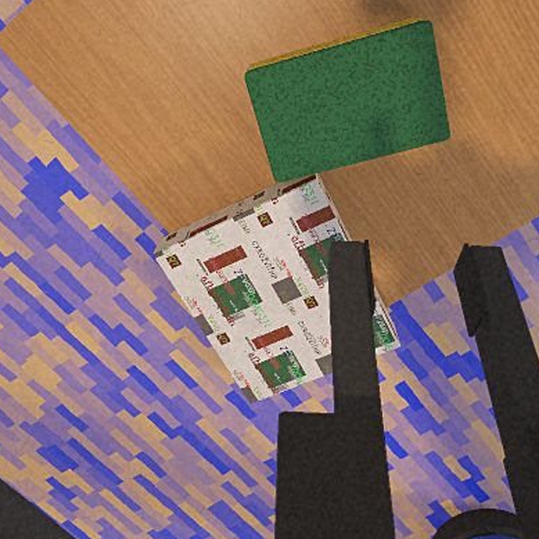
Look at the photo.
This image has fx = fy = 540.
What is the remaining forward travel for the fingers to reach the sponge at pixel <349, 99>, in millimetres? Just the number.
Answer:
179
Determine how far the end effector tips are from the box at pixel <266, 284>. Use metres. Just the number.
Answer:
0.245
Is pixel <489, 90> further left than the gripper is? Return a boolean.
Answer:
false
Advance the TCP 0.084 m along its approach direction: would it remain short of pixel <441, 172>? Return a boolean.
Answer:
true
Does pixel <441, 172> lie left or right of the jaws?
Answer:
right
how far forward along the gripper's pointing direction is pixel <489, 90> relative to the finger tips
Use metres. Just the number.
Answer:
0.212
